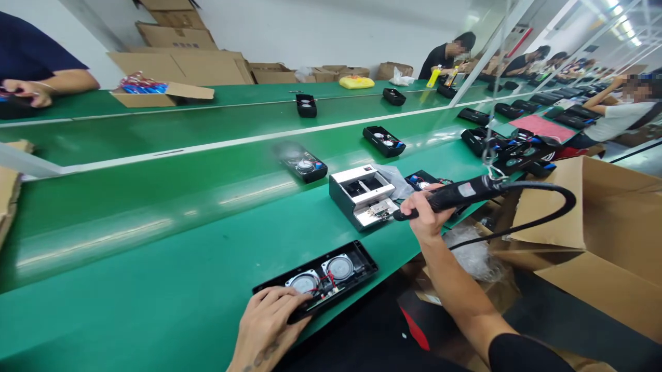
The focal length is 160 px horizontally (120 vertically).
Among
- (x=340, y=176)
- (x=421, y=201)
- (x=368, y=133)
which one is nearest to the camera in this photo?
(x=421, y=201)

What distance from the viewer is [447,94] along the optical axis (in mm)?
1376

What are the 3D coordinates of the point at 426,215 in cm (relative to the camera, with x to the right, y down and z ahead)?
(14.7, 6.1, 23.0)

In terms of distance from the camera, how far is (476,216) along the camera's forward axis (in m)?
0.891

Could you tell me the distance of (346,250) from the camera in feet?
1.337

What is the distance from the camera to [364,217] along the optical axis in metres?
0.406

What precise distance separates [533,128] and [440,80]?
1.258 metres

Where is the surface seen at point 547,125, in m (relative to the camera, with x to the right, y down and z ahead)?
(1.746, -0.658, 0.995)

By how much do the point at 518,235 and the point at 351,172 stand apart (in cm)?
77.7

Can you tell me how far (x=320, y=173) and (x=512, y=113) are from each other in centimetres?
166.9

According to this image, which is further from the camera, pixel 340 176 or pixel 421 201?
pixel 340 176

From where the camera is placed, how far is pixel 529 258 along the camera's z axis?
1.818ft

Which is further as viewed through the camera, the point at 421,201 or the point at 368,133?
the point at 368,133

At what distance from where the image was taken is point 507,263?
665 mm

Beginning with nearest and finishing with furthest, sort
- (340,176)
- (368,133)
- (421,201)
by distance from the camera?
(421,201) < (340,176) < (368,133)

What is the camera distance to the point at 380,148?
0.692 m

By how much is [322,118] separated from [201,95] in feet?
1.895

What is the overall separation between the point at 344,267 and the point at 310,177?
1.199ft

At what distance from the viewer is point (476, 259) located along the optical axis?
2.353ft

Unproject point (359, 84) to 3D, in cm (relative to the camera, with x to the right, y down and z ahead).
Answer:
(22.6, -105.3, 124.6)

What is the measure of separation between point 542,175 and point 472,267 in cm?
69.8

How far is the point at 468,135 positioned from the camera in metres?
0.745
